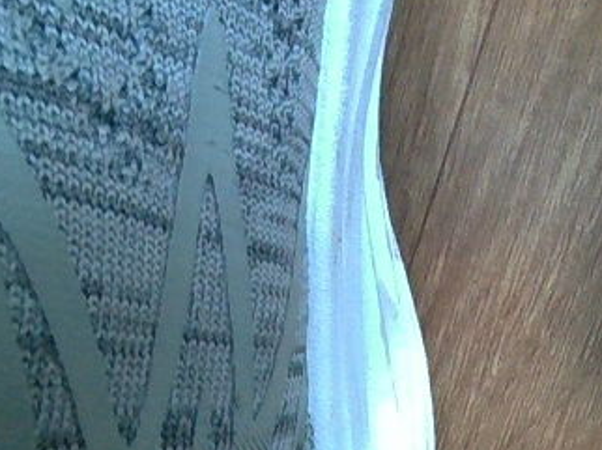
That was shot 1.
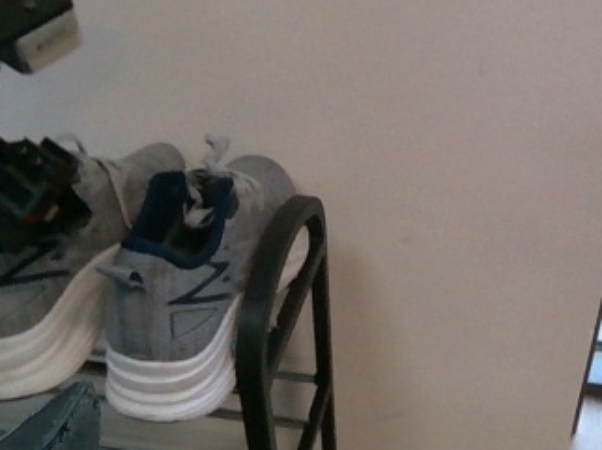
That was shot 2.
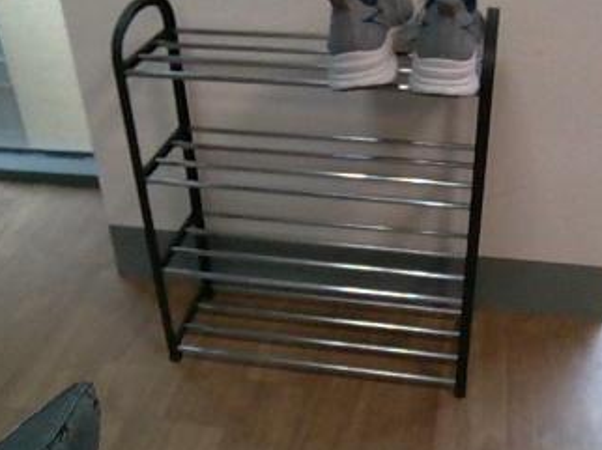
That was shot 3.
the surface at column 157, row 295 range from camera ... 129 cm.
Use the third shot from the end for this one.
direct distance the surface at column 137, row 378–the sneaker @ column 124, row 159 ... 2 cm.
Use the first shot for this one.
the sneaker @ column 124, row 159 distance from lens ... 7 cm.
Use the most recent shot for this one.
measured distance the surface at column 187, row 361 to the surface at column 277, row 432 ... 22 cm.
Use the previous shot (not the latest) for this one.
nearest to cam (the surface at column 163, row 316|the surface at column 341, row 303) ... The surface at column 163, row 316.
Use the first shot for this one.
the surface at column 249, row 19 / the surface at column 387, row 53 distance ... 5 cm.
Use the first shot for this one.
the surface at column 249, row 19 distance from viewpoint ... 8 cm.
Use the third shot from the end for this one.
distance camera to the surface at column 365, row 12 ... 10 cm.
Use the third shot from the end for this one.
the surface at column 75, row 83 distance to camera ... 6 cm.
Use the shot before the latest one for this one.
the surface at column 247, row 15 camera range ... 57 cm.
